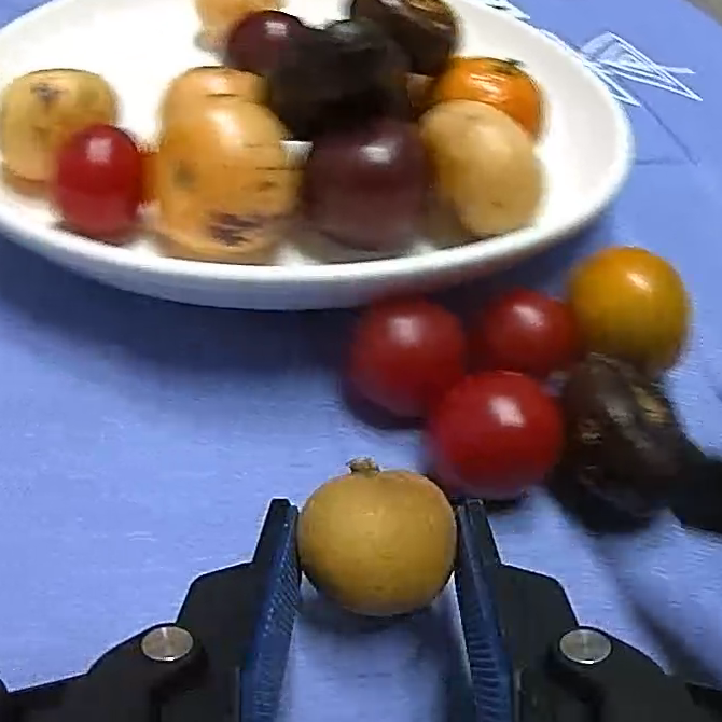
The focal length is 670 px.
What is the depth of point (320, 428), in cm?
16.4
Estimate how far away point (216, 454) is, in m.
0.155
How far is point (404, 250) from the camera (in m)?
0.197
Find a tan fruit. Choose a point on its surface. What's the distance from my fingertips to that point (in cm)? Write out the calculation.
Where the fingertips would meet: pixel (377, 524), depth ~ 13.1 cm
Tan fruit: pixel (376, 538), depth ~ 10.6 cm
Ahead = object depth - fingertip depth = 10.6 - 13.1 = -2.5 cm
Right of the fingertips ~ 0.0 cm
Down from the fingertips ~ -0.4 cm
Straight-line distance = sqrt(ahead**2 + right**2 + down**2) = sqrt((-2.5)**2 + 0.0**2 + (-0.4)**2) = 2.5 cm
